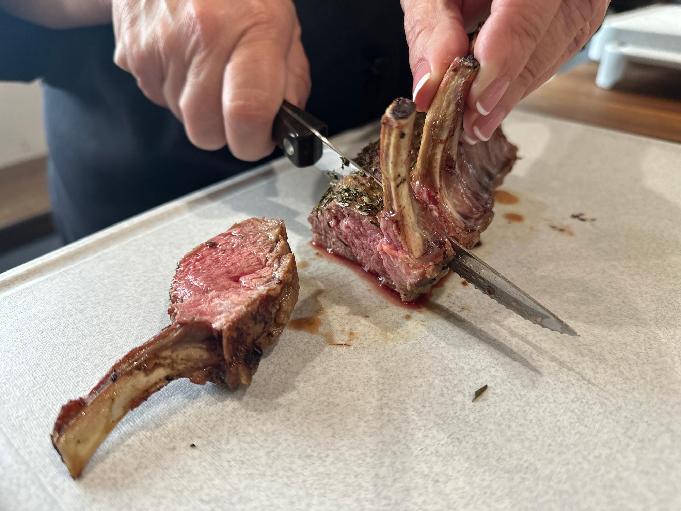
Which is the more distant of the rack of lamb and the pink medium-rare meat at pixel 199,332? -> Comparing the pink medium-rare meat at pixel 199,332 and the rack of lamb, the more distant object is the rack of lamb.
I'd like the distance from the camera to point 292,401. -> In this image, the depth of point 292,401 is roughly 0.219 m.
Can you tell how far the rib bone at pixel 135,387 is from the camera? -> The range from the camera to the rib bone at pixel 135,387 is 0.209 m.
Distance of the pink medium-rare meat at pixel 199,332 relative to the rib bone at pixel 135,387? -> The direct distance between the rib bone at pixel 135,387 and the pink medium-rare meat at pixel 199,332 works out to 0.028 m.
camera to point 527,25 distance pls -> From the viewpoint of this photo, point 527,25 is 0.236 m away.
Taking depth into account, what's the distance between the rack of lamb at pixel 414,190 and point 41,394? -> As the crow flies, the rack of lamb at pixel 414,190 to point 41,394 is 0.164 m.
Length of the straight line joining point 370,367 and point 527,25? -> The distance of point 370,367 from point 527,25 is about 0.143 m.
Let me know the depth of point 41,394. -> Looking through the camera, point 41,394 is about 0.220 m away.
